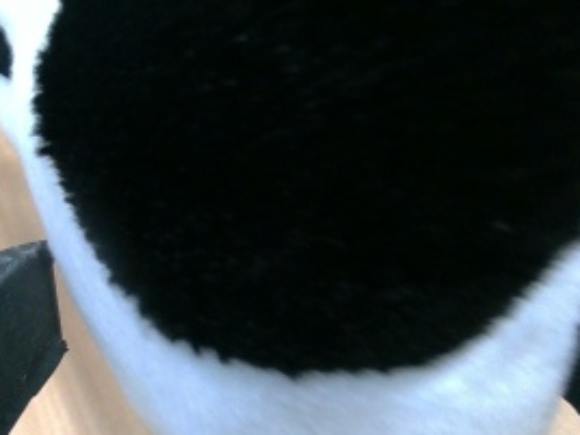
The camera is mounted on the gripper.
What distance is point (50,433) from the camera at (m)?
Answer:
0.184 m
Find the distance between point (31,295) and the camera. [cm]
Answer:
7.6 cm
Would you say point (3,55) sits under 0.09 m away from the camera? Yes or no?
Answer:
No
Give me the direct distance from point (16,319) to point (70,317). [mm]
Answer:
166 mm
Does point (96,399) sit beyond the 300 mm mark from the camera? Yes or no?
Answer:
No
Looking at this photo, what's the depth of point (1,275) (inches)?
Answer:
2.7 in
